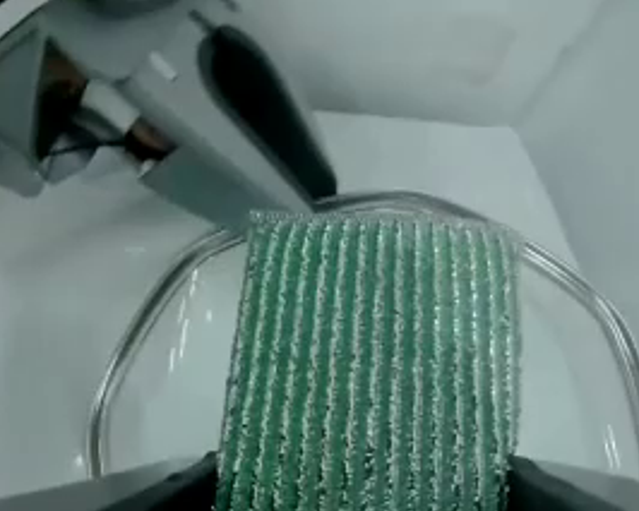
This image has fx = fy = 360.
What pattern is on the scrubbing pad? Green and silvery vertical stripes
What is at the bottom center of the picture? It is a rectangular scrubbing pad or sponge.
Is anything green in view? Yes, there is something green in view.
depth from camera for the surface at (138,161) Roughly 4.7 inches
So is the surface at (368,130) further from the camera than 5 inches, would you say? Yes
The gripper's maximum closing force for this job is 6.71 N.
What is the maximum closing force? The maximum closing force is 6.71 N.
Please tell me whether the surface at (457,97) or the point at (596,351) is farther from the camera. The surface at (457,97)
